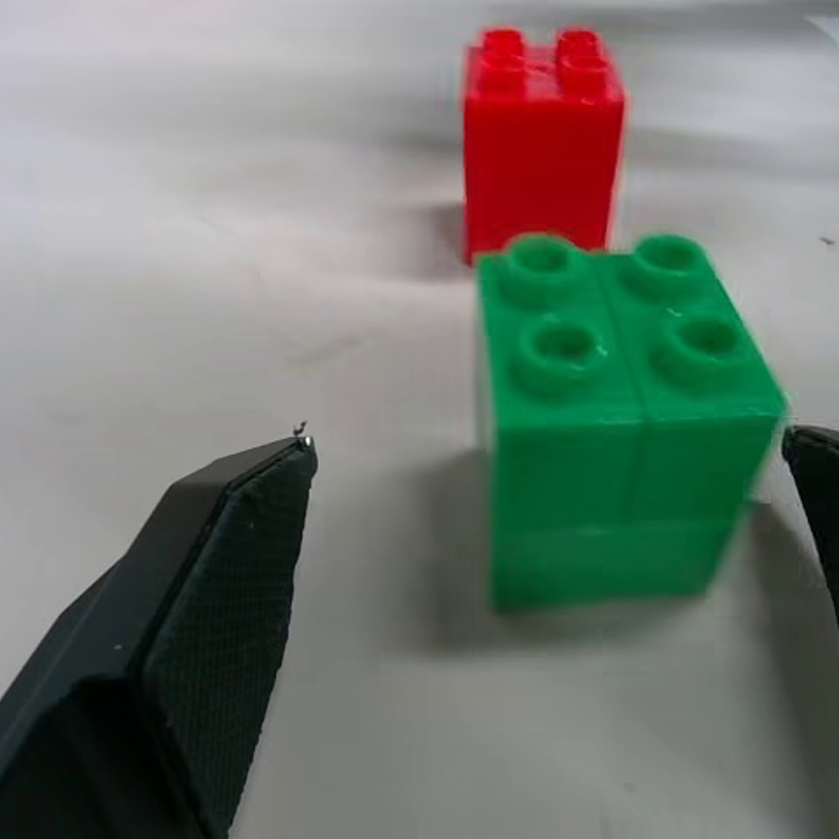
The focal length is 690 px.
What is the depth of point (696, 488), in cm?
8.3
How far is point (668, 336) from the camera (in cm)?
8.1
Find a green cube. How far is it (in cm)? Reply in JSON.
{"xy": [623, 409], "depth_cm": 7.6}
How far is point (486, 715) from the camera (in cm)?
8.5
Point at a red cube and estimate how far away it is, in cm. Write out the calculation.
Location: (542, 140)
Endpoints: (464, 146), (621, 146)
Apparent size = 621 - 464 = 157 px
Real size ≈ 3.2 cm
Distance from the camera = focal length × real size / apparent size = 690 × 3.2 / 157 = 14.1 cm
